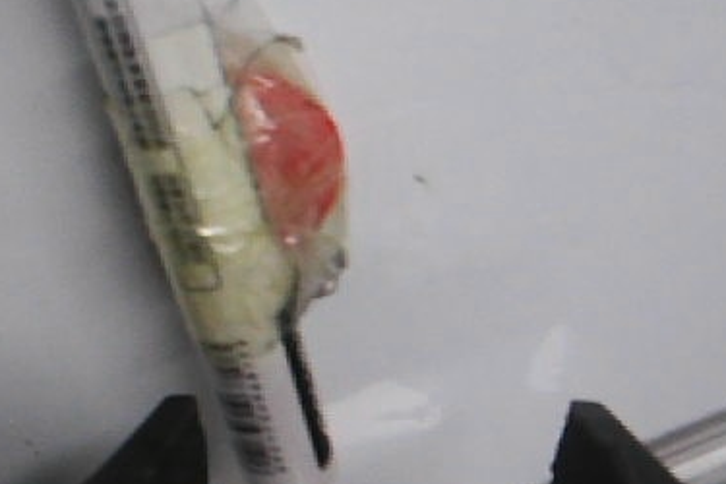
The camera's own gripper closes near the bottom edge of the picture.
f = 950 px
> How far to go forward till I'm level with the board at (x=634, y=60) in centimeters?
Approximately 6.7cm
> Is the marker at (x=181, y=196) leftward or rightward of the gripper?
Left
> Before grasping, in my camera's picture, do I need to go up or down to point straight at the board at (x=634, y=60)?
Up
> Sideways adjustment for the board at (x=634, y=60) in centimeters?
4.5cm right
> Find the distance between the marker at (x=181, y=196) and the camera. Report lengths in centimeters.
Approximately 12.4cm
